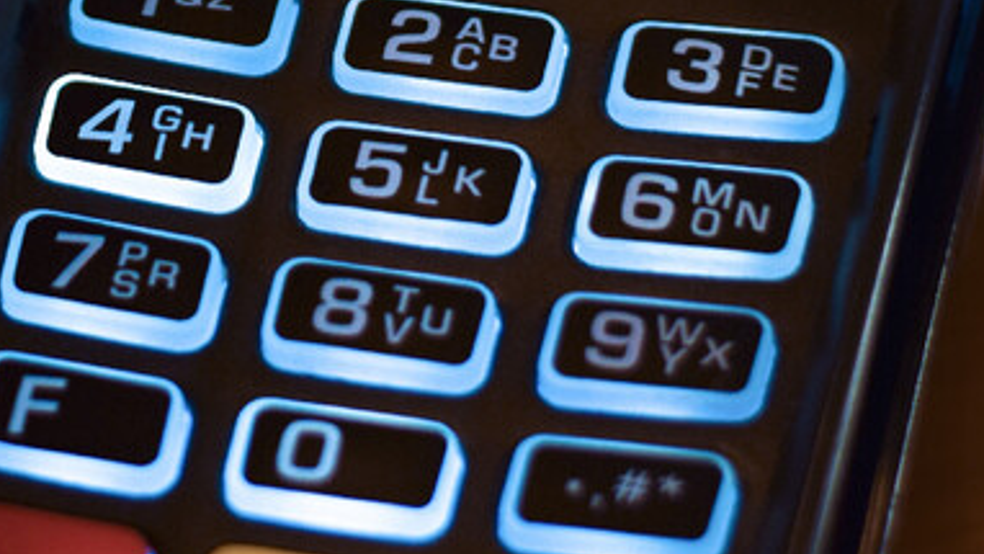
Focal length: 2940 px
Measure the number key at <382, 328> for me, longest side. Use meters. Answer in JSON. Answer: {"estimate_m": 0.017}
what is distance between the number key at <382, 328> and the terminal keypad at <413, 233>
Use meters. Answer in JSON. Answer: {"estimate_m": 0.008}
